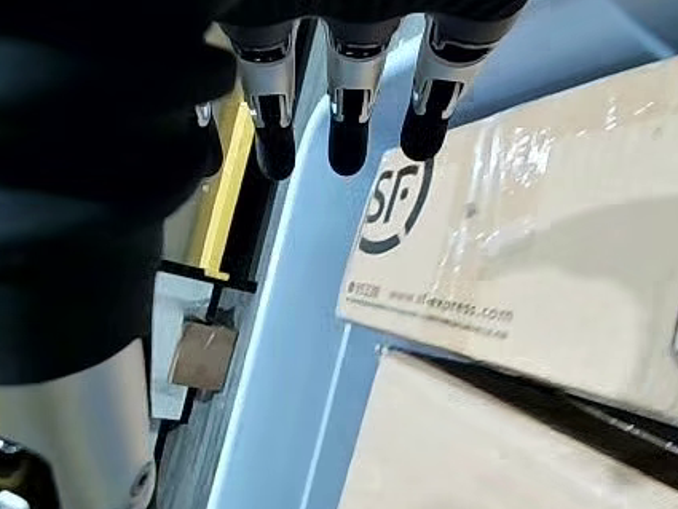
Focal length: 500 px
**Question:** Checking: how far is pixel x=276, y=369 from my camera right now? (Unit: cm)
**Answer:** 38.2

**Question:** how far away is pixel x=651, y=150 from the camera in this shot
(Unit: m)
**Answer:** 0.190

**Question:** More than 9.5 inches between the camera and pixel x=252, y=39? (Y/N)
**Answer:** N

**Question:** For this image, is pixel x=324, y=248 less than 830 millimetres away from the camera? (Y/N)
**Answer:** Y

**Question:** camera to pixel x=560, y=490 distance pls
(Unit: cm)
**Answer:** 20.8

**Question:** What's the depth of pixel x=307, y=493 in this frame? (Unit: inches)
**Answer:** 15.2

